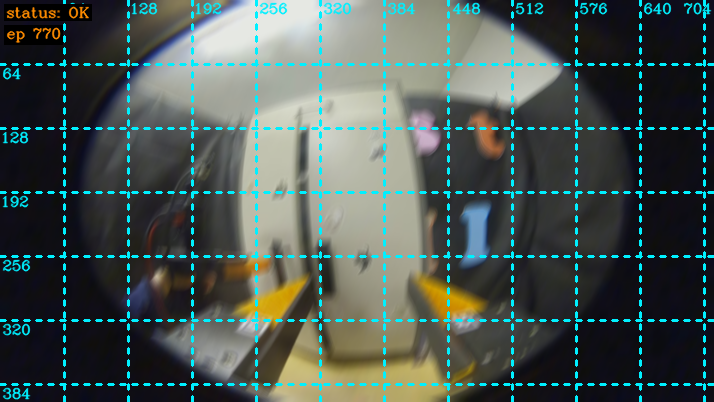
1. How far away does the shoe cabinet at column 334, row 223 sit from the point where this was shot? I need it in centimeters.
40.6
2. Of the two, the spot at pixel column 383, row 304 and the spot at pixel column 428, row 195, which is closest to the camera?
spot at pixel column 383, row 304
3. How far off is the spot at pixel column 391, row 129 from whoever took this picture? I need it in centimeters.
41.2
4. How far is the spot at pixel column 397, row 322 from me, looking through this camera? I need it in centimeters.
36.6
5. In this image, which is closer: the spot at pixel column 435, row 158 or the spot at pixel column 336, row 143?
spot at pixel column 336, row 143
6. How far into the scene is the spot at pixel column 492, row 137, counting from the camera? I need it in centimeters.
62.3
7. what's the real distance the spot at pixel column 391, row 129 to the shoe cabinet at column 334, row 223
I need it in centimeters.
29.9
